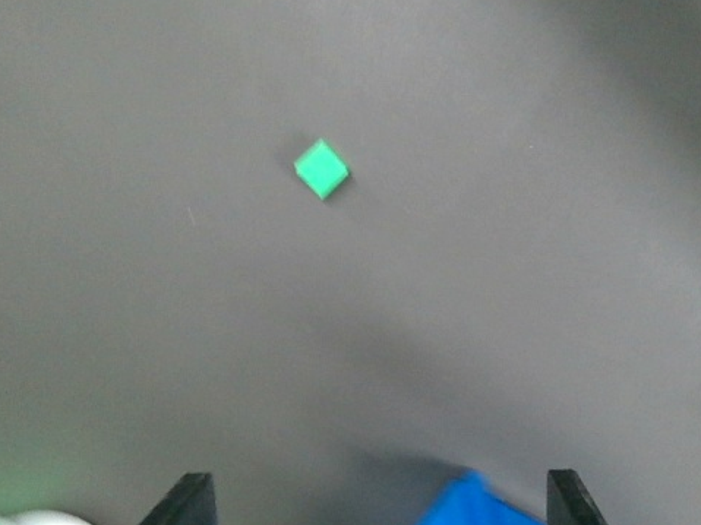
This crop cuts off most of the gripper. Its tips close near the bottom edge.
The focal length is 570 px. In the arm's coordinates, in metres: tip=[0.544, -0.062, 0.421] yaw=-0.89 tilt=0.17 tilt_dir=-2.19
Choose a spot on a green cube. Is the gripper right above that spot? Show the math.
Green cube: pixel (321, 170)
Where the gripper would land: (388, 250)
Gap right in the picture ≈ -0.062 m
Gap up in the picture ≈ 0.082 m
Picture right, in the arm's axes = (cos(yaw), sin(yaw)) = (cos(-0.89), sin(-0.89)) = (0.629, -0.777)
Picture up, in the arm's axes = (-sin(yaw), cos(yaw)) = (0.777, 0.629)
Move = gap right × picture right + gap up × picture up = -0.062 × (0.629, -0.777) + 0.082 × (0.777, 0.629) = (0.025, 0.100) m
New position = tip + move = (0.544, -0.062) + (0.025, 0.100) = (0.569, 0.038) m
Length of the move = √(0.025² + 0.100²) = 0.103 m
Lined up (within 0.02 m)? 0.103 ≥ 0.02, so no
